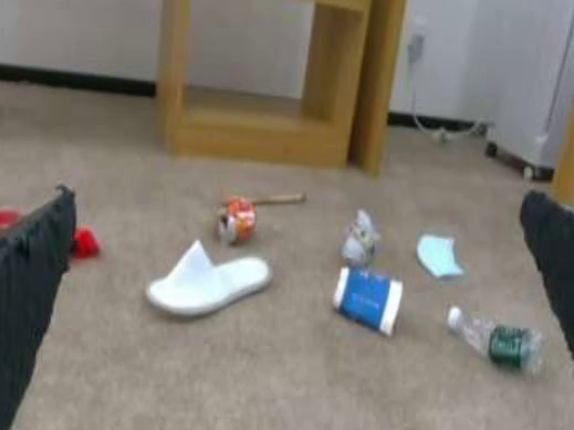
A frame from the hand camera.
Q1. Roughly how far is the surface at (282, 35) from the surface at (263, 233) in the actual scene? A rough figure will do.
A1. ~4 feet.

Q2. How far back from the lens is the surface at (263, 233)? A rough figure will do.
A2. ~4 feet.

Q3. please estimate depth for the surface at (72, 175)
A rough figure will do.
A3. ~4 feet.

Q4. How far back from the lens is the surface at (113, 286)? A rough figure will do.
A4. ~3 feet.

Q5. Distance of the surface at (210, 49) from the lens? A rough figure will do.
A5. ~7 feet.

